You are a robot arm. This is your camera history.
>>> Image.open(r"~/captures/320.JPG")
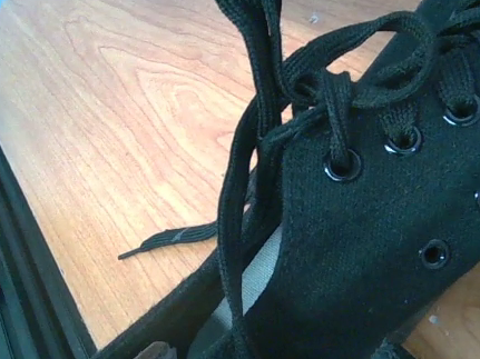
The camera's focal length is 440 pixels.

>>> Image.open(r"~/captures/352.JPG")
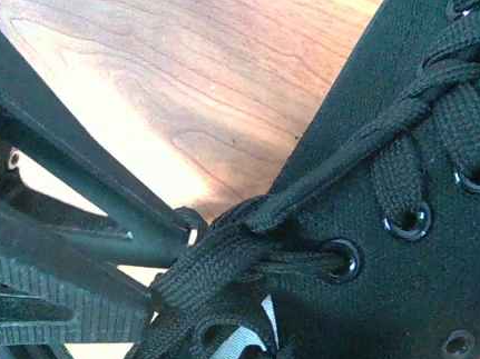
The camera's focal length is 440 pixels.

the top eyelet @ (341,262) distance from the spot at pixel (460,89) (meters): 0.04
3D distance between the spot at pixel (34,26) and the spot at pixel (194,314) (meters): 0.25
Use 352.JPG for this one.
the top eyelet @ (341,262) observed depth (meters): 0.09
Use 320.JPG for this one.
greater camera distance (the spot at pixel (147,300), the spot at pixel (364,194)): spot at pixel (147,300)
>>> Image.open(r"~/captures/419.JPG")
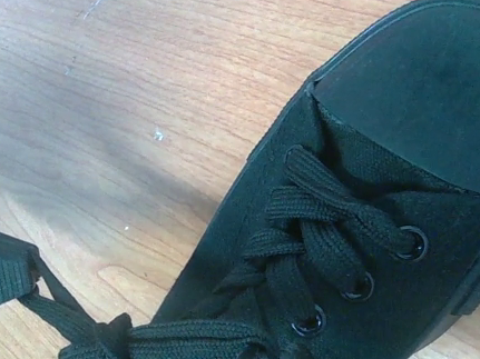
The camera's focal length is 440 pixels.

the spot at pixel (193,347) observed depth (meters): 0.12
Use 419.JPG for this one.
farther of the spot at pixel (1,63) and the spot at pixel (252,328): spot at pixel (1,63)
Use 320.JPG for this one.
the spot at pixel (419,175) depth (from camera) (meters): 0.11
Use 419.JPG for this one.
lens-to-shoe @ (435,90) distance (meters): 0.11
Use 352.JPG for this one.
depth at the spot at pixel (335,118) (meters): 0.12
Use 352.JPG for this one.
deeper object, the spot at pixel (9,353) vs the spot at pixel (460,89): spot at pixel (9,353)
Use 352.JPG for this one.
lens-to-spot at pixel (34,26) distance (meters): 0.28
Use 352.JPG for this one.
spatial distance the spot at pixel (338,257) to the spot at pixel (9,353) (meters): 0.25
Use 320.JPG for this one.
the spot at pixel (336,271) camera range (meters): 0.11
